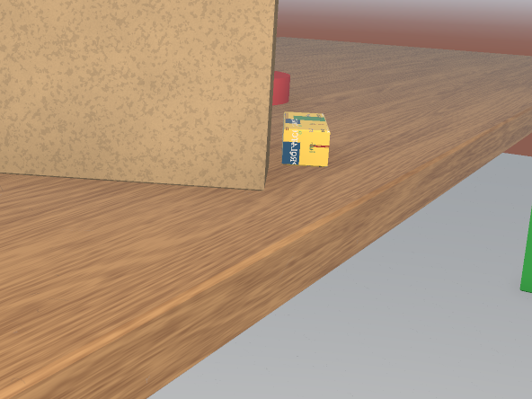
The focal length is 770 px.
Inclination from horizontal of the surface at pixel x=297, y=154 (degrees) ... 90
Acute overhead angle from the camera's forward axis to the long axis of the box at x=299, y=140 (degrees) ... 0
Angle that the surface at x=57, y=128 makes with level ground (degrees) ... 90
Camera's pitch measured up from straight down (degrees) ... 75
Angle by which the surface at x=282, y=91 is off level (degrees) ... 90
